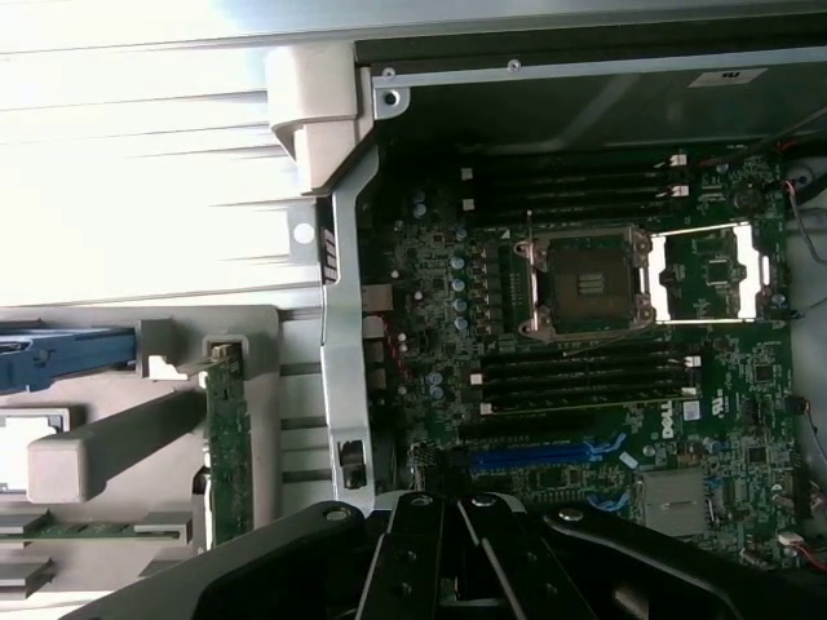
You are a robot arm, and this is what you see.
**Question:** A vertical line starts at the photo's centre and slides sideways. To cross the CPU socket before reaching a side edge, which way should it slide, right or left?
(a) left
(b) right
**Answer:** b

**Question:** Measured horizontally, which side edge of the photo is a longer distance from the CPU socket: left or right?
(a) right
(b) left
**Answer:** b

